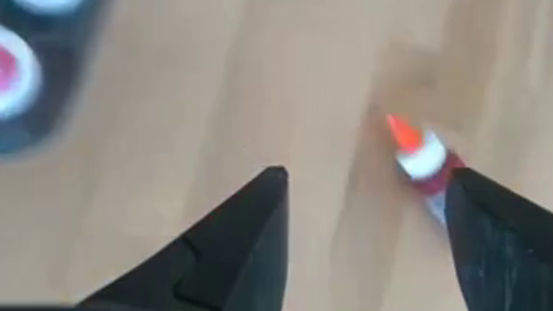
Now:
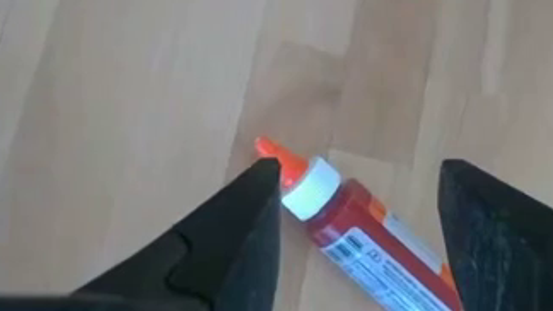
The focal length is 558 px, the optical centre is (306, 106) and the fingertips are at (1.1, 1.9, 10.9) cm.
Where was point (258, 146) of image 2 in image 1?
[384, 118]
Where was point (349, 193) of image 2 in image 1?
[451, 160]
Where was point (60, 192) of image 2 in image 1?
[244, 152]
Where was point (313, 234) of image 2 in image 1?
[420, 188]
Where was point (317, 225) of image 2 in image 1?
[423, 181]
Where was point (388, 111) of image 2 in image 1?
[464, 97]
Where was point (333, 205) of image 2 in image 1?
[441, 168]
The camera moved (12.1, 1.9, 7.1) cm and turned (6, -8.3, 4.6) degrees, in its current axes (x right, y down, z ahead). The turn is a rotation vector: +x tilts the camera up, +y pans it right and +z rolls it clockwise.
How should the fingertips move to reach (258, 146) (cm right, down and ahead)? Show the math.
Match in image 1: (384, 118)
Lens distortion: small
Without the rotation = (384, 118) rotated by (-6, 8.3, -4.6) degrees = (473, 168)
Shift in x = 473 - 258 = 215 px
Pixels from centre = 473 - 306 = 167 px
Depth = (focal length * move right - pixels from centre * move ahead) / shift = (558 * 12.1 - 167 * 7.1) / 215 = (6751.8 - 1185.7) / 215 = 5566.1 / 215 = 25.9 cm
Right of the camera = (x - centre x) * depth / focal length = (258 - 306) * 25.9 / 558 = -2.2 cm
Down from the camera = (y - centre y) * depth / focal length = (146 - 106) * 25.9 / 558 = 1.9 cm
From the fingertips = (right, down, depth) - fingertips = (-2.2, 1.9, 25.9) - (1.1, 1.9, 10.9) = (-3.3, 0.0, 15.0) cm
Between the fingers? no
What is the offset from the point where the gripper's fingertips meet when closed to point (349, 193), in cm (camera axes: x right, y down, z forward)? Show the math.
Match in image 1: (451, 160)
Lens distortion: small
Without the rotation = (451, 160) rotated by (-6, 8.3, -4.6) degrees = (551, 208)
Shift in x = 551 - 349 = 202 px
Pixels from centre = 551 - 306 = 245 px
Depth = (focal length * move right - pixels from centre * move ahead) / shift = (558 * 12.1 - 245 * 7.1) / 202 = (6751.8 - 1739.5) / 202 = 5012.3 / 202 = 24.8 cm
Right of the camera = (x - centre x) * depth / focal length = (349 - 306) * 24.8 / 558 = 1.9 cm
Down from the camera = (y - centre y) * depth / focal length = (193 - 106) * 24.8 / 558 = 3.9 cm
From the fingertips = (right, down, depth) - fingertips = (1.9, 3.9, 24.8) - (1.1, 1.9, 10.9) = (0.8, 2.0, 13.9) cm
Between the fingers? no
